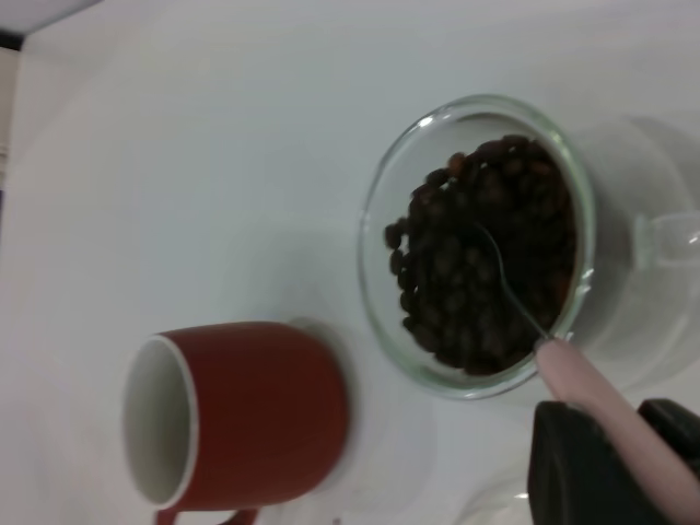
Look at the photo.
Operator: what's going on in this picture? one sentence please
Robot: a gripper is holding a pink-handled utensil in a clear glass cup of dark coffee beans, with a red mug lying on its side nearby on a white surface.
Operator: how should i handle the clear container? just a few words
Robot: gently, it looks like breakable glass
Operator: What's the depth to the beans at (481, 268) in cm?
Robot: Around 21.1cm
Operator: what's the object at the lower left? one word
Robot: mug
